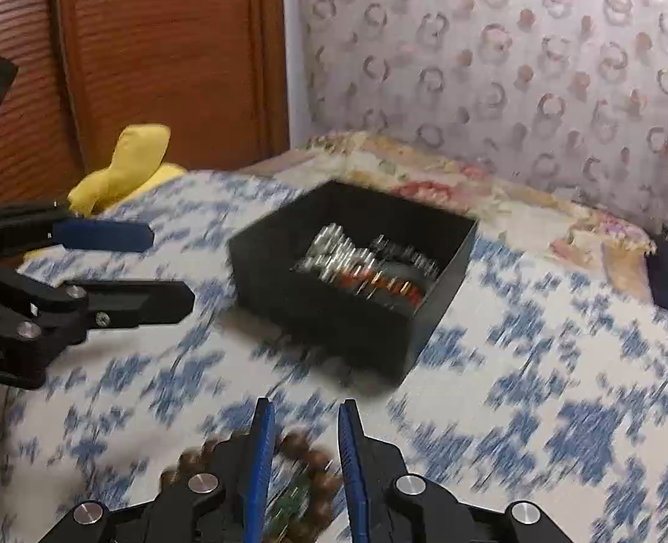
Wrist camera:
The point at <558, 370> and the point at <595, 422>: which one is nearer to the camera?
The point at <595, 422>
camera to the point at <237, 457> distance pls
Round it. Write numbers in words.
Three inches
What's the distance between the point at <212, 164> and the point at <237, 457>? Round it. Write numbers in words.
Forty-eight inches
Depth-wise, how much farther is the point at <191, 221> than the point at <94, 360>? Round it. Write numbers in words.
Six inches
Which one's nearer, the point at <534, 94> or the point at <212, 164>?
The point at <212, 164>
